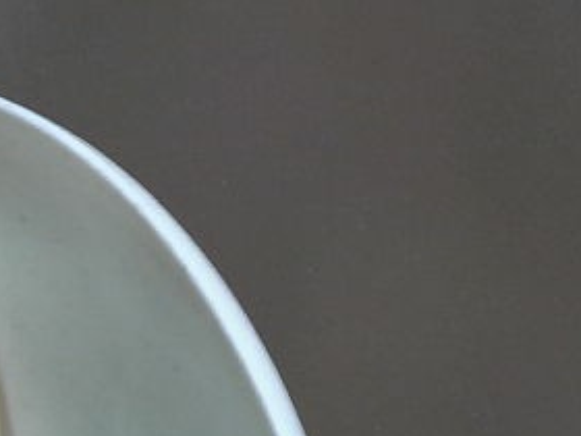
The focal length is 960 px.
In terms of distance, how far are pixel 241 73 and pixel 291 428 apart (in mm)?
235

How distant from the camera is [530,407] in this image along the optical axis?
1.039 ft

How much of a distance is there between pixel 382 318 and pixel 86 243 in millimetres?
187

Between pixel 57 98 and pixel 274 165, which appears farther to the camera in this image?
pixel 57 98

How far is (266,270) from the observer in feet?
1.189

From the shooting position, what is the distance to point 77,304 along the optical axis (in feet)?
0.572

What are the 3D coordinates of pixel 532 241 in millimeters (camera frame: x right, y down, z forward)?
(78, 7, 314)

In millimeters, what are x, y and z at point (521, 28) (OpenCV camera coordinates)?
(76, -62, 313)

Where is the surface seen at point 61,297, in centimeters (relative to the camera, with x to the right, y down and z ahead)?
(-4.2, 1.5, 17.6)

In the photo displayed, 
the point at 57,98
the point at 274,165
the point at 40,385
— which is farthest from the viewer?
the point at 57,98

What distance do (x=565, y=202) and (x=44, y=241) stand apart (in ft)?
0.619

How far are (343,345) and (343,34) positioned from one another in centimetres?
11.2

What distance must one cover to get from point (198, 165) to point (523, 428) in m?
0.153

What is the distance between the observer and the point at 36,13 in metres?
0.418

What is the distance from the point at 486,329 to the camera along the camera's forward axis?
1.059 feet

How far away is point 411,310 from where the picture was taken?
335mm

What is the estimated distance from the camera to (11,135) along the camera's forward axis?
0.552 feet

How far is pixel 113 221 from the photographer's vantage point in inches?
6.45

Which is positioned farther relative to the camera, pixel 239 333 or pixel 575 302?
pixel 575 302

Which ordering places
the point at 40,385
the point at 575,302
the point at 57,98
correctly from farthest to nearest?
the point at 57,98 > the point at 575,302 > the point at 40,385

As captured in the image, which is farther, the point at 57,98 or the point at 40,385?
the point at 57,98

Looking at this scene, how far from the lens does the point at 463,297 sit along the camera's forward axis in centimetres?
32.6
